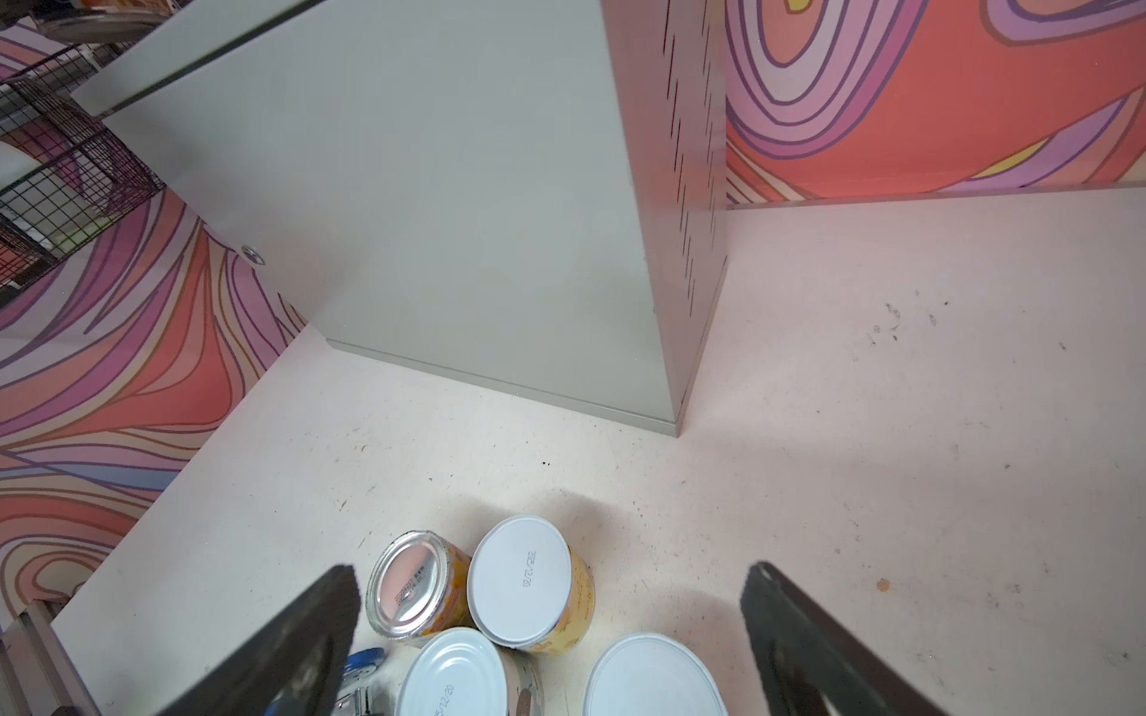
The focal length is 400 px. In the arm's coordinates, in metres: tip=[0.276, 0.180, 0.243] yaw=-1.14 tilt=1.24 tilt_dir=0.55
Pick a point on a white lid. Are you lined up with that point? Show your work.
White lid: pixel (519, 583)
Spot straight below the gripper: (649, 681)
Error right in the picture ≈ -0.077 m
Error up in the picture ≈ 0.052 m
Picture right, in the arm's axes = (cos(yaw), sin(yaw)) = (cos(-1.14), sin(-1.14)) = (0.418, -0.909)
Picture up, in the arm's axes = (-sin(yaw), cos(yaw)) = (0.909, 0.418)
Move = error right · picture right + error up · picture up = -0.077 · (0.418, -0.909) + 0.052 · (0.909, 0.418) = (0.015, 0.092) m
New position = tip + move = (0.276, 0.180) + (0.015, 0.092) = (0.291, 0.272) m
Distance to move = √(0.015² + 0.092²) = 0.093 m
Lined up (within 0.02 m)? 0.093 ≥ 0.02, so no
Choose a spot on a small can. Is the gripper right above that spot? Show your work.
Small can: pixel (415, 588)
Spot straight below the gripper: (649, 681)
Error right in the picture ≈ -0.147 m
Error up in the picture ≈ 0.053 m
Picture right, in the arm's axes = (cos(yaw), sin(yaw)) = (cos(-1.14), sin(-1.14)) = (0.418, -0.909)
Picture up, in the arm's axes = (-sin(yaw), cos(yaw)) = (0.909, 0.418)
Move = error right · picture right + error up · picture up = -0.147 · (0.418, -0.909) + 0.053 · (0.909, 0.418) = (-0.013, 0.156) m
New position = tip + move = (0.276, 0.180) + (-0.013, 0.156) = (0.263, 0.336) m
Distance to move = √((-0.013)² + 0.156²) = 0.157 m
Lined up (within 0.02 m)? 0.157 ≥ 0.02, so no
